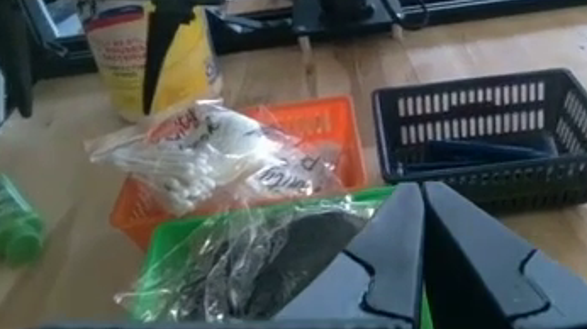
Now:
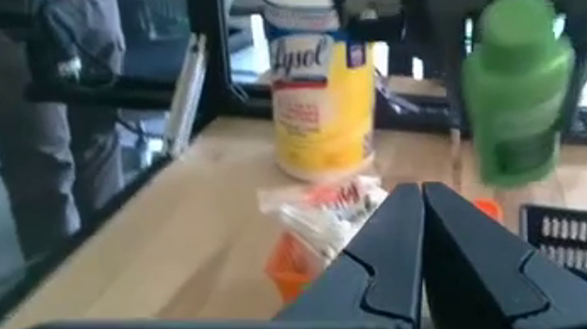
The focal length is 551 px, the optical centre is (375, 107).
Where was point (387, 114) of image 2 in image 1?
[227, 36]
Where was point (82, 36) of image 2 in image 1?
out of view
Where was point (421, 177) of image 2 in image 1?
[276, 91]
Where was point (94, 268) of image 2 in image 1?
out of view
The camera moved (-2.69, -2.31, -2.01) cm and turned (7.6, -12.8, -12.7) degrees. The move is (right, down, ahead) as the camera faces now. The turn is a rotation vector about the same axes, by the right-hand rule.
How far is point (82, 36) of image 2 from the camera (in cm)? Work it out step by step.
Same point in image 1: out of view, so can't triangulate
Depth ≈ 75.2 cm
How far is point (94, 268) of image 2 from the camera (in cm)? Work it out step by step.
Same point in image 1: out of view, so can't triangulate
Depth ≈ 44.1 cm
